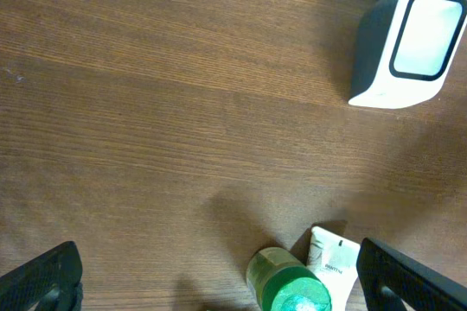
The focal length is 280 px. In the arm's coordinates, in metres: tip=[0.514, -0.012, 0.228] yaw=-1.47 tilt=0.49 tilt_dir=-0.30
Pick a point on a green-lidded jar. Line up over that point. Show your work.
Green-lidded jar: pixel (284, 285)
Spot straight below the gripper: (179, 182)
Offset right in the image ≈ 0.098 m
Offset up in the image ≈ -0.093 m
Image right, in the arm's axes = (cos(yaw), sin(yaw)) = (cos(-1.47), sin(-1.47)) = (0.101, -0.995)
Image up, in the arm's axes = (-sin(yaw), cos(yaw)) = (0.995, 0.101)
Move = offset right × image right + offset up × image up = 0.098 × (0.101, -0.995) + (-0.093) × (0.995, 0.101) = (-0.083, -0.107) m
New position = tip + move = (0.514, -0.012) + (-0.083, -0.107) = (0.431, -0.119) m
Length of the move = √((-0.083)² + (-0.107)²) = 0.135 m
Already lined up (within 0.02 m)? 0.135 ≥ 0.02, so no
